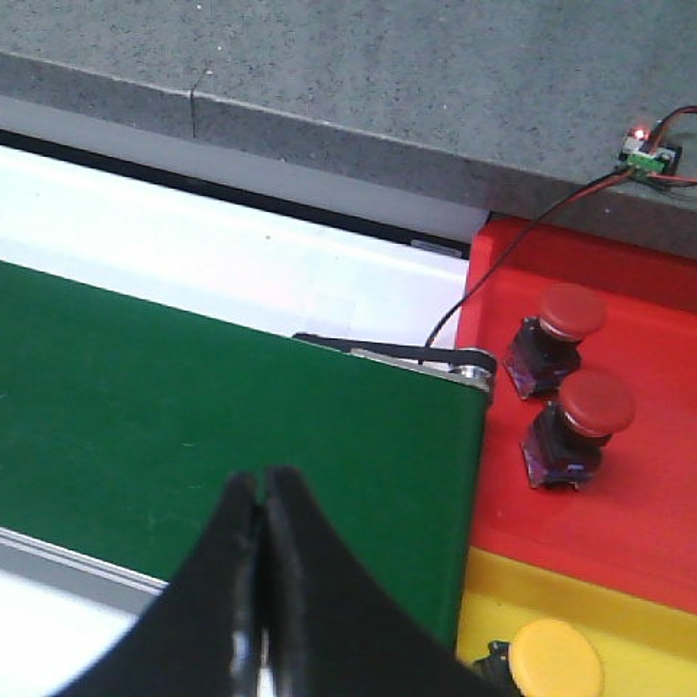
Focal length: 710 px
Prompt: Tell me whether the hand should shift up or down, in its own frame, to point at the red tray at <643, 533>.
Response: down

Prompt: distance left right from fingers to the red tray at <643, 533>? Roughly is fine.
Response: 21 cm to the right

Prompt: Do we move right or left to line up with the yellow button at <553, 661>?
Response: right

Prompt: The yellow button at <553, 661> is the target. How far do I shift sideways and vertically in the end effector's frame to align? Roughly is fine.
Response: 12 cm to the right; 16 cm down

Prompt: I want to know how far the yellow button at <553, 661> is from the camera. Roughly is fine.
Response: 29 cm

